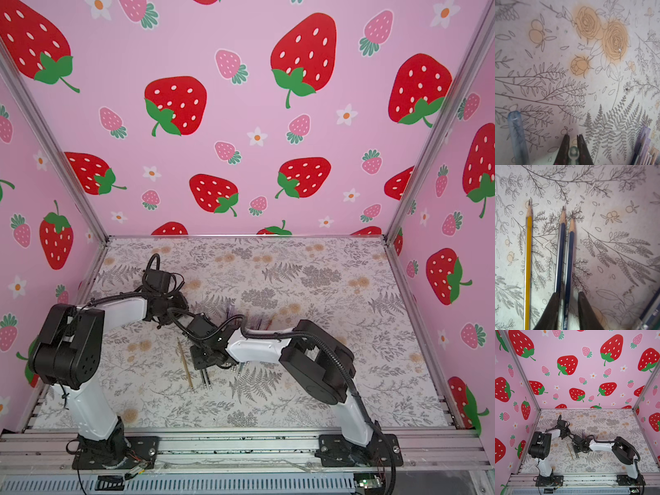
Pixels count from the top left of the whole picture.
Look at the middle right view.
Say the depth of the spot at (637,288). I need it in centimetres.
9.1 cm
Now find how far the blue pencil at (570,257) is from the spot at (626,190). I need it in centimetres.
7.9 cm
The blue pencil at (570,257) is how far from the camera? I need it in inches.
3.8 in
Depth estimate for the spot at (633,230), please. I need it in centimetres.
8.9 cm
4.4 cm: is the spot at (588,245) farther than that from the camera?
yes
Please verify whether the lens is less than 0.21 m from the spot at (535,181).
yes
